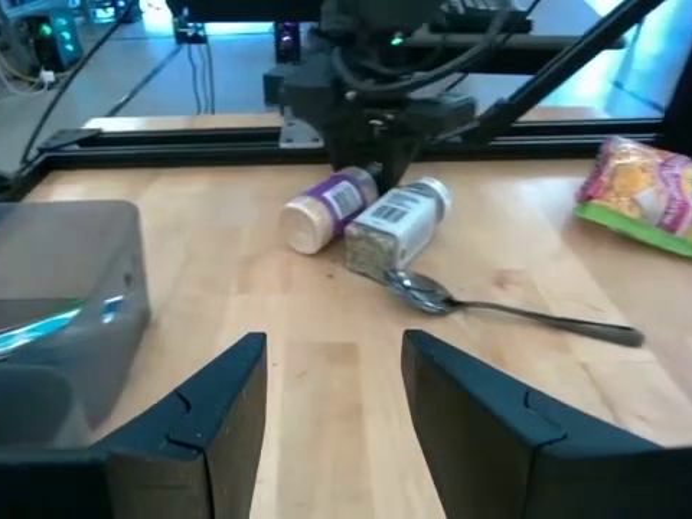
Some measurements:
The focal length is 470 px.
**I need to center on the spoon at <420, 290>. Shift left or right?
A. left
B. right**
B

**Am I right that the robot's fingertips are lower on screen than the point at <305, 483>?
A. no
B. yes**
A

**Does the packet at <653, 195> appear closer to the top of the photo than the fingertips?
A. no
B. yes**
B

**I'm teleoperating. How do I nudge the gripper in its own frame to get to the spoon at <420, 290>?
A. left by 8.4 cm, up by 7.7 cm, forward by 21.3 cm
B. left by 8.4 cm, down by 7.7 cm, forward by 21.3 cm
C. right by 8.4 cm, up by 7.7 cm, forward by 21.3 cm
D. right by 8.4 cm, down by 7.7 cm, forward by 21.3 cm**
D

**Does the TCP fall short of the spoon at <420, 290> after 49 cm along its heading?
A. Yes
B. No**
B

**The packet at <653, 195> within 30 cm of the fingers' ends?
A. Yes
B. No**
B

